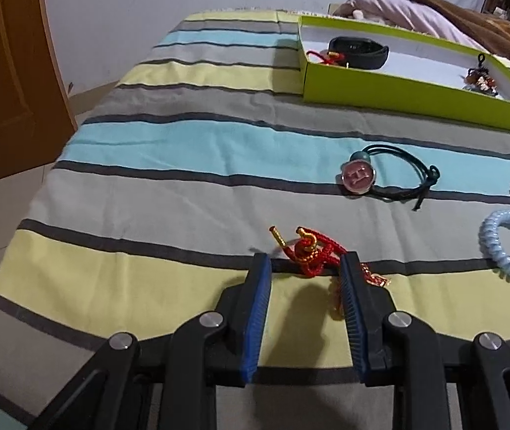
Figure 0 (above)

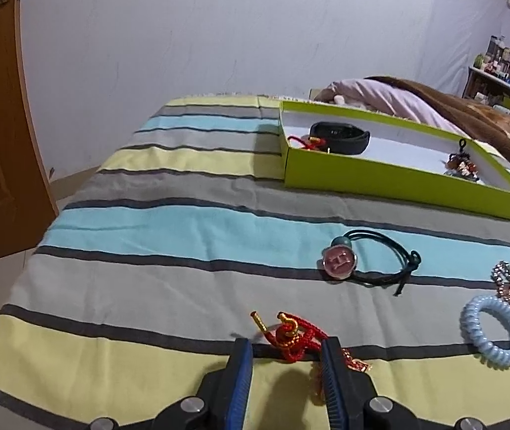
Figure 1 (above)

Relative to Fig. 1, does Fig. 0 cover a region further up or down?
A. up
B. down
B.
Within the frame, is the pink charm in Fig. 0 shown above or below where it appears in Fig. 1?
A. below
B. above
B.
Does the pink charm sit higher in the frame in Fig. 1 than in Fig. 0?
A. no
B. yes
A.
